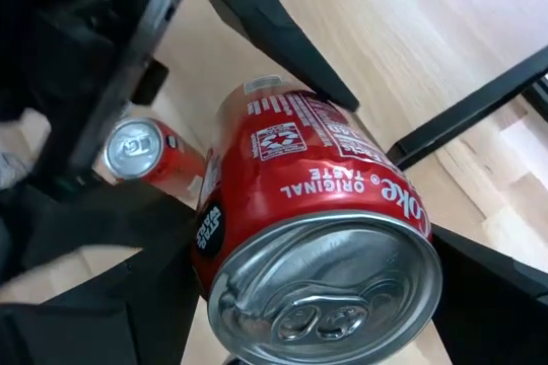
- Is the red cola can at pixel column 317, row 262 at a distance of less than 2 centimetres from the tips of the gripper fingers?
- no
